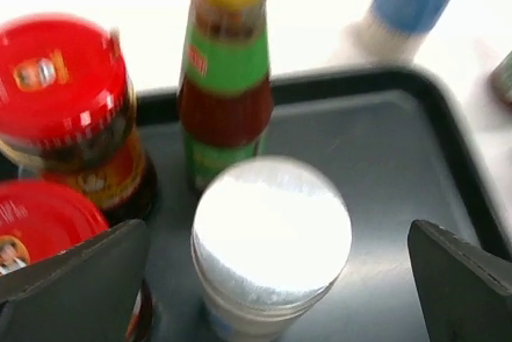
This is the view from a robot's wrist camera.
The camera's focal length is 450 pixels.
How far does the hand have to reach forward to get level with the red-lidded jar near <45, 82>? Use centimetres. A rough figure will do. 7
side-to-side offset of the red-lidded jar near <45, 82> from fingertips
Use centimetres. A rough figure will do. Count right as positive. -10
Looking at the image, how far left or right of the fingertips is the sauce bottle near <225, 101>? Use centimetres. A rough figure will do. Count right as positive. -3
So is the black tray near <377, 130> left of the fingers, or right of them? right
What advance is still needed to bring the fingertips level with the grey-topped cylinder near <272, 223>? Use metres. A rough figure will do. 0.01
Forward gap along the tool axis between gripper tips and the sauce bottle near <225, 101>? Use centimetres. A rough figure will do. 8
